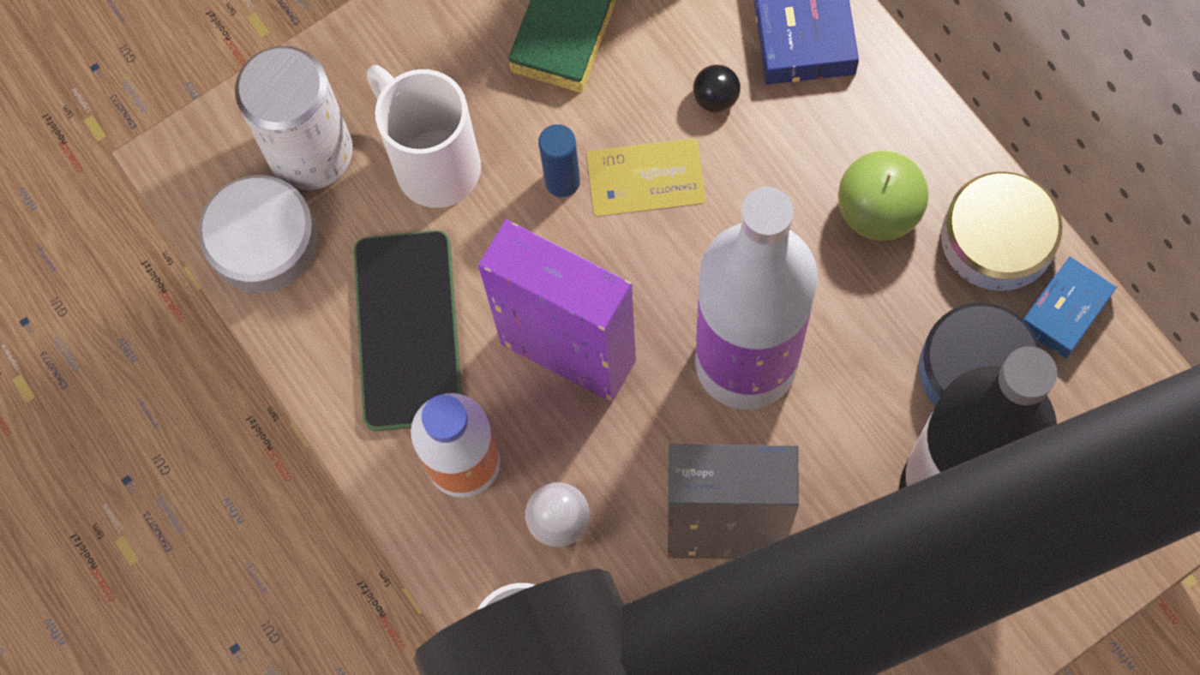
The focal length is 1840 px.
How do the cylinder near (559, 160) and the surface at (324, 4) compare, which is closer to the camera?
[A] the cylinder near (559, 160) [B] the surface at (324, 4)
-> A
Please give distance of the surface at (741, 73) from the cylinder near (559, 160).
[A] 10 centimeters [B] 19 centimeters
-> B
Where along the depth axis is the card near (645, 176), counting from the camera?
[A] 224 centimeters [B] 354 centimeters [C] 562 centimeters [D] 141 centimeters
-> D
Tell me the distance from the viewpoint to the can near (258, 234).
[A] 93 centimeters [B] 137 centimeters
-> B
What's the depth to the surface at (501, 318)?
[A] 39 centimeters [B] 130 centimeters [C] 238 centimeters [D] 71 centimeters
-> B
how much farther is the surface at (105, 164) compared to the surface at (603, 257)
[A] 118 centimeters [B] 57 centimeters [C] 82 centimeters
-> C
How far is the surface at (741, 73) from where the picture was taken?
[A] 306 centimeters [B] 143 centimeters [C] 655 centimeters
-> B
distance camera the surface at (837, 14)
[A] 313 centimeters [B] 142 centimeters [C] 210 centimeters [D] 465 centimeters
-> B
